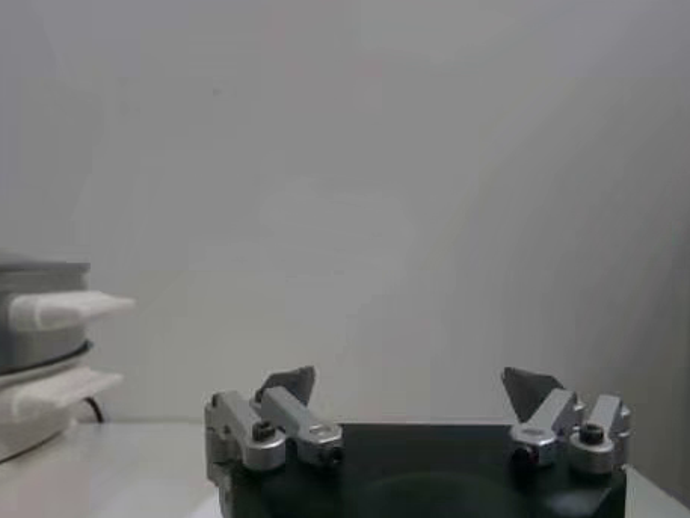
The point at column 582, row 283 sits 27.6 inches from the camera.
Straight-line distance, the point at column 681, row 37 to the point at column 6, row 491: 37.0 inches.
The point at column 580, row 328 has a depth from the camera of 27.6 inches.
The distance between the lens and the point at column 252, row 30 is 27.9 inches.
The distance from the camera to the point at column 6, row 491 comes out to 13.9 inches.
Along the camera's viewing axis, the point at column 681, row 37 is 27.2 inches out.
In camera coordinates, the point at column 107, row 20 has a depth of 28.2 inches.
By my estimate, the point at column 174, row 443 is 24.8 inches from the camera.
